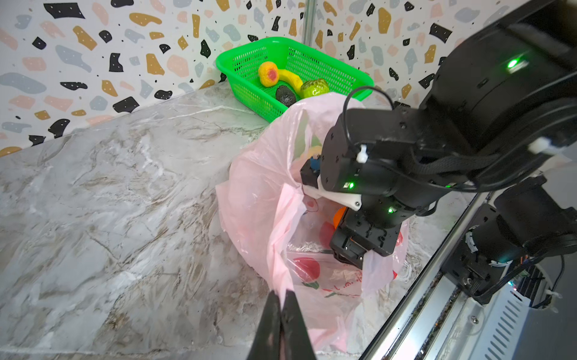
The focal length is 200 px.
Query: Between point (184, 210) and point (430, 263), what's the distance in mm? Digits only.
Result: 453
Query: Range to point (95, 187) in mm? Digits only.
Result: 404
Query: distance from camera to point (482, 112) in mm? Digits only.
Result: 126
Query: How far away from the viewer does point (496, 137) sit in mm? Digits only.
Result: 125
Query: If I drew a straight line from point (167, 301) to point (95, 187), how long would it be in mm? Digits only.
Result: 281
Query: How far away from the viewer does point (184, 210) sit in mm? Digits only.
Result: 384
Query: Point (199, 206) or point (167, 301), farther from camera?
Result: point (199, 206)
